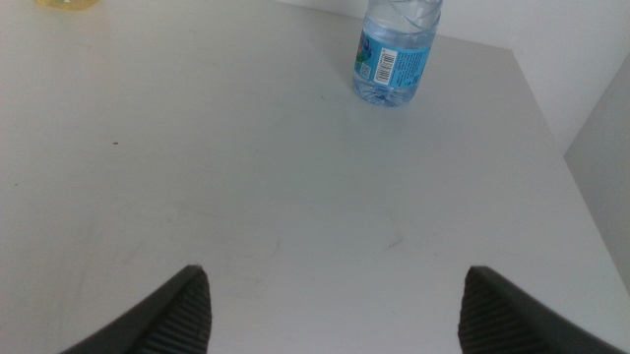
<question>What offset, measured in the gripper's frame, separates the fingertips from the bottle near (401, 21)? In centimetres, please. Tell me briefly.</question>
<answer>Head 6.5 centimetres to the right, 6.3 centimetres up and 29.9 centimetres forward.</answer>
